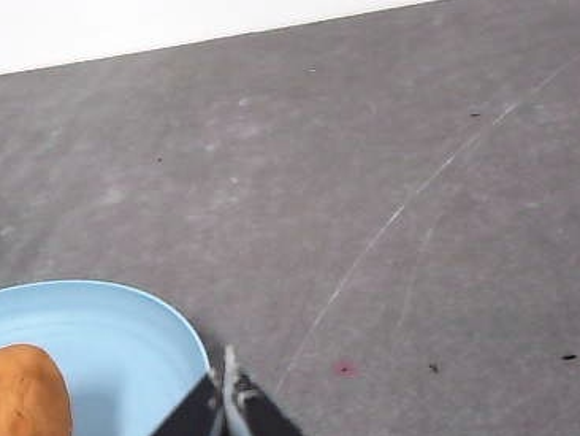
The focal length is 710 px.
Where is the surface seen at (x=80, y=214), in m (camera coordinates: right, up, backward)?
(-0.141, 0.002, -0.470)

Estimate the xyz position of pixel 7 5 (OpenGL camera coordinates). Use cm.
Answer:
(-30.6, 23.0, -76.3)

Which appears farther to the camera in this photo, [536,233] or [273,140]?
[273,140]

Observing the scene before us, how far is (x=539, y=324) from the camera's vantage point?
31.7 centimetres

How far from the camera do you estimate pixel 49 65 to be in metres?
0.795

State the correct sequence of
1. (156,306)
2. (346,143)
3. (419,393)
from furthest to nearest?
1. (346,143)
2. (156,306)
3. (419,393)

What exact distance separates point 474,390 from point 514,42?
394mm

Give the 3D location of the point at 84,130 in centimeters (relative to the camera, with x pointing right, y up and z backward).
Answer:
(-17.5, 7.5, -60.1)

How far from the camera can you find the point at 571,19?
24.64 inches

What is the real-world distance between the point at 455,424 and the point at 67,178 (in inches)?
13.95

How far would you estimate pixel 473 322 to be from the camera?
32.4 centimetres

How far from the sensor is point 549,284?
33.9cm

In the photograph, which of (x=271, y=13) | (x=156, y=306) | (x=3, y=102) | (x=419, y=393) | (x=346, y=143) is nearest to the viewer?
(x=419, y=393)

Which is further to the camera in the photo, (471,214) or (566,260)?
(471,214)

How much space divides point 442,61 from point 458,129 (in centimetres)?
13.0

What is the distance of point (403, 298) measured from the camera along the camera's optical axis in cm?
34.5

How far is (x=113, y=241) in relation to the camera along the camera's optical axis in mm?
434

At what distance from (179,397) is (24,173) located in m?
0.314

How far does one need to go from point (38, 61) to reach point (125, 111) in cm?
23.6

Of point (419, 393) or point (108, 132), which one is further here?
point (108, 132)

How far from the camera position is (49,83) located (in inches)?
28.79

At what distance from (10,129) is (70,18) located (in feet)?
0.638

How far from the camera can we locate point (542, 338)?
1.013 ft
